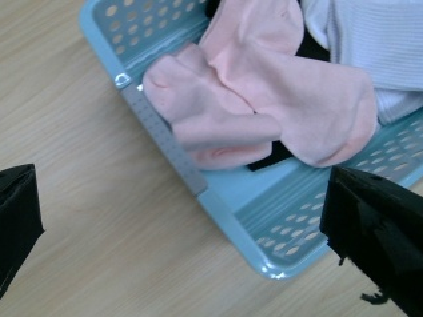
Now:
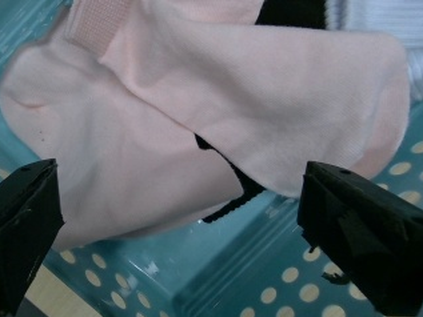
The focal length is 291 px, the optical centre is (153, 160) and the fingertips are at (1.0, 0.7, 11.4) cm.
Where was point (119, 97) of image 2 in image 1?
[213, 86]
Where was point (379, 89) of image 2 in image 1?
[358, 96]
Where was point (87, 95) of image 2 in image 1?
[195, 83]
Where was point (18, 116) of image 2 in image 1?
[151, 90]
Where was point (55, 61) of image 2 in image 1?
[180, 64]
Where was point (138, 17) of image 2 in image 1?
[232, 46]
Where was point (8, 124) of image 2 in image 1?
[145, 93]
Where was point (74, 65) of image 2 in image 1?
[190, 68]
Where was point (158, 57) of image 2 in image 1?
[242, 63]
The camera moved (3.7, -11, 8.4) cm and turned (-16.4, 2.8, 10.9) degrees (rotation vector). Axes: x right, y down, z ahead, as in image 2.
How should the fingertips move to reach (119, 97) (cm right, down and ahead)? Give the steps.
Match in image 1: (213, 86)
Lens distortion: small
Without the rotation = (213, 86) rotated by (16.4, -2.8, -10.9) degrees = (180, -22)
Shift in y = -22 − 97 = -119 px
Pixels from centre = -22 − 160 = -182 px
Depth = (focal length × move down − pixels from centre × move ahead) / shift = (291 × (-11) − (-182) × 8.4) / (-119) = (-3201 − (-1528.8)) / (-119) = -1672.2 / (-119) = 14.1 cm
Right of the camera = (x − centre x) × depth / focal length = (119 − 153) × 14.1 / 291 = -1.6 cm
Down from the camera = (y − centre y) × depth / focal length = (97 − 160) × 14.1 / 291 = -3.1 cm
From the fingertips = (right, down, depth) − fingertips = (-1.6, -3.1, 14.1) − (1.0, 0.7, 11.4) = (-2.6, -3.8, 2.7) cm
Would closing now pinch that exact spot? no
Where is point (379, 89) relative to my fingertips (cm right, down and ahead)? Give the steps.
Match in image 1: (358, 96)
Lens distortion: small
Without the rotation = (358, 96) rotated by (16.4, -2.8, -10.9) degrees = (337, -38)
Shift in y = -38 − 89 = -127 px
Pixels from centre = -38 − 160 = -198 px
Depth = (focal length × move down − pixels from centre × move ahead) / shift = (291 × (-11) − (-198) × 8.4) / (-127) = (-3201 − (-1663.2)) / (-127) = -1537.8 / (-127) = 12.1 cm
Right of the camera = (x − centre x) × depth / focal length = (379 − 153) × 12.1 / 291 = 9.4 cm
Down from the camera = (y − centre y) × depth / focal length = (89 − 160) × 12.1 / 291 = -3.0 cm
From the fingertips = (right, down, depth) − fingertips = (9.4, -3.0, 12.1) − (1.0, 0.7, 11.4) = (8.4, -3.7, 0.7) cm
Would closing now pinch that exact spot? no
